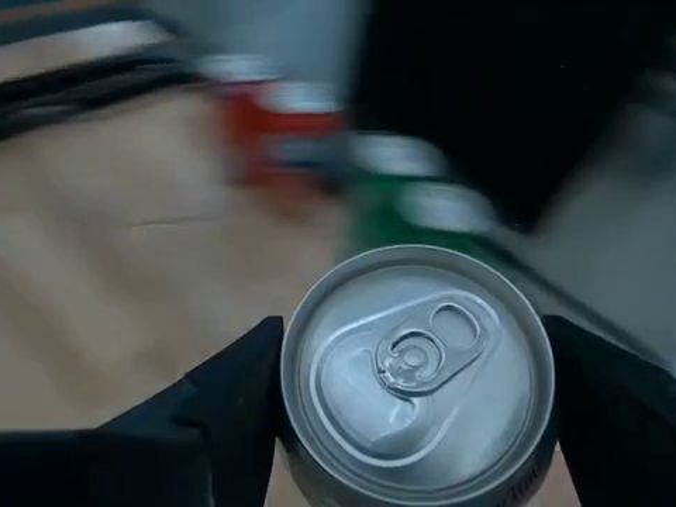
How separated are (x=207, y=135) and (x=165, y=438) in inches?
21.80

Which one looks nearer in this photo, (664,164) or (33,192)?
(33,192)

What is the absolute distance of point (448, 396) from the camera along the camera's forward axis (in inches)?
3.40

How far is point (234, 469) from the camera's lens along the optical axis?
70 millimetres

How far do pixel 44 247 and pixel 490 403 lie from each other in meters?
0.45

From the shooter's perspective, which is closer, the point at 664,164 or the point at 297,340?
the point at 297,340

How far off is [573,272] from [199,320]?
5.492ft

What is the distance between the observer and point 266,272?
1.451 feet

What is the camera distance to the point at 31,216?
17.44 inches

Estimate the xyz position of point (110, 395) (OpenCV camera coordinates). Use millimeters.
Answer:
(-170, 106, 346)

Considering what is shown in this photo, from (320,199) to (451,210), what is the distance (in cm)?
20.2

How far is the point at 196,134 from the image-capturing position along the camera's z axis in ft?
1.84

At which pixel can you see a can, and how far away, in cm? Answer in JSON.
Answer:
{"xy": [417, 369], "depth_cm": 8.9}

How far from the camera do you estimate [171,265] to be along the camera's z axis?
432mm

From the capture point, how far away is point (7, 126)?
50.4 centimetres

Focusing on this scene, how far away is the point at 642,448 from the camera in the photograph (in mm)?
64

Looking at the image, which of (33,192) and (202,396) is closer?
(202,396)

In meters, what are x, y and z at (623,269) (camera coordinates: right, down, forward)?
(1.146, 0.065, 1.768)
